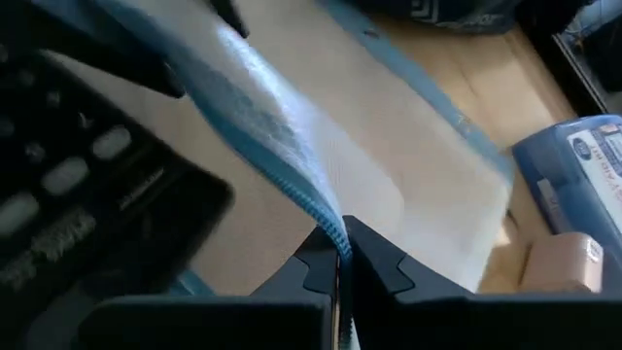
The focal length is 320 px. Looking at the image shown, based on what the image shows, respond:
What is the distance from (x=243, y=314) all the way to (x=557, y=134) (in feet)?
1.073

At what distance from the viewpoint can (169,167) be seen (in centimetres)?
15.1

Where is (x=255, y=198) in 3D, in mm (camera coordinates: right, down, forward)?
(-33, 13, 185)

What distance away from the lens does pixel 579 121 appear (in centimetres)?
28.5

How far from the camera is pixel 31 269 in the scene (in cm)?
11.9

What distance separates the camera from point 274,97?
4.25 inches

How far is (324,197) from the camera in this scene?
0.094 meters

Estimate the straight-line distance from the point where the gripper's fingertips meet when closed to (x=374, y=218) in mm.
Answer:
106

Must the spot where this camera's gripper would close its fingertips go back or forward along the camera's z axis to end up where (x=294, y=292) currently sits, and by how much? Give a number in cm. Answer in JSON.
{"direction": "back", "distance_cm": 5.1}

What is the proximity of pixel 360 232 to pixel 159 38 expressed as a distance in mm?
100

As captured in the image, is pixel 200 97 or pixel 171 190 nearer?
pixel 200 97

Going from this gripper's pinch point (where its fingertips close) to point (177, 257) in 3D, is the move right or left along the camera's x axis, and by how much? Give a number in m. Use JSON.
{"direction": "left", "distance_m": 0.069}

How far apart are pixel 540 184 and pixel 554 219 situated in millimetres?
32

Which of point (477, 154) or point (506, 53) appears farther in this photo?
point (506, 53)

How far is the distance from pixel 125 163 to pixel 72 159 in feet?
0.069

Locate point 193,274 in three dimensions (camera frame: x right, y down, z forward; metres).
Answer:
(-0.059, 0.050, 0.159)

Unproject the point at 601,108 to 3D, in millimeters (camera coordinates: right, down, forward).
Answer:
(334, -78, 359)

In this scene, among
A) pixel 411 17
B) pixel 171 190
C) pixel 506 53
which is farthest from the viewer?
pixel 506 53

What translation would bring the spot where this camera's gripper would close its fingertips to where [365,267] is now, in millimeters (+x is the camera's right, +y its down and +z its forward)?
(2, 3, -35)

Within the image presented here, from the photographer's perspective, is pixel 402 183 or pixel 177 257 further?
pixel 402 183

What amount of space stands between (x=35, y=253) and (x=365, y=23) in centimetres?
27.6

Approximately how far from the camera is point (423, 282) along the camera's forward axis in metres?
0.062

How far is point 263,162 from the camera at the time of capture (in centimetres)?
9.9

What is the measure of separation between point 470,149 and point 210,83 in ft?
0.795

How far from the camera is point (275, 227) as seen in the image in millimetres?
183

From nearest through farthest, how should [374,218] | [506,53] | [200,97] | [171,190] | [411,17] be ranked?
[200,97] < [171,190] < [374,218] < [411,17] < [506,53]

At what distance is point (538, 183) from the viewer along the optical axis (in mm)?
279
